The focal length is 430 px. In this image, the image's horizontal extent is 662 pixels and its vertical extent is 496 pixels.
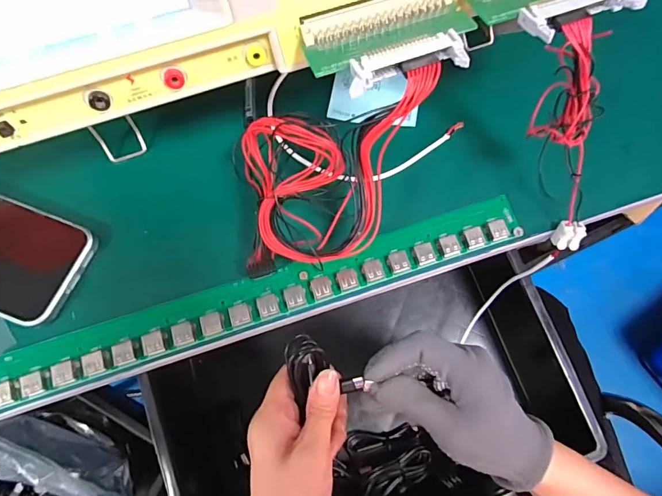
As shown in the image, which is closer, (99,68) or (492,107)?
(99,68)

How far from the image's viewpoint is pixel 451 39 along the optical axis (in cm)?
23.2

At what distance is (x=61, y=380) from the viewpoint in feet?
0.99

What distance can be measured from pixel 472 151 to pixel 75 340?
335 millimetres

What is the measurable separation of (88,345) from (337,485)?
0.27 meters

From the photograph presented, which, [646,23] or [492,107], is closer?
[492,107]

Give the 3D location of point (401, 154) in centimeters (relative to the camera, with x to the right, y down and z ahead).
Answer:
(6.0, -7.7, 34.8)

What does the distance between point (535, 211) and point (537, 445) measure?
0.17 m

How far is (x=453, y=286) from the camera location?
1.631 ft

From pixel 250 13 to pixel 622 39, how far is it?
4.660ft

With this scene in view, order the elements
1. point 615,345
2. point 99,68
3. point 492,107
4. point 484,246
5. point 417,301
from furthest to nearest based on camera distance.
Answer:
point 615,345
point 417,301
point 492,107
point 484,246
point 99,68

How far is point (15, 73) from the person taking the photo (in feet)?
0.78

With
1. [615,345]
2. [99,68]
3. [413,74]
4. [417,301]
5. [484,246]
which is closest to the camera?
[413,74]

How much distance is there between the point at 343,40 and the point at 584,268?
1.09 m

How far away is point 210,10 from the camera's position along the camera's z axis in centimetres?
23.2

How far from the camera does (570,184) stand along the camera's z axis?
29.1 cm

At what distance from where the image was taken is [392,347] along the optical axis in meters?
0.29

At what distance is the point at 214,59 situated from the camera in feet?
0.85

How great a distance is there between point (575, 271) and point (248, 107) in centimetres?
105.9

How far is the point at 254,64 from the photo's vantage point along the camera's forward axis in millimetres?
265

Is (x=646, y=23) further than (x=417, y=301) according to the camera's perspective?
Yes

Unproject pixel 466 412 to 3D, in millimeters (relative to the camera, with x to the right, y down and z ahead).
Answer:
(89, 108, 273)

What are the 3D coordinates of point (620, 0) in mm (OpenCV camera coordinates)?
(170, -145, 236)
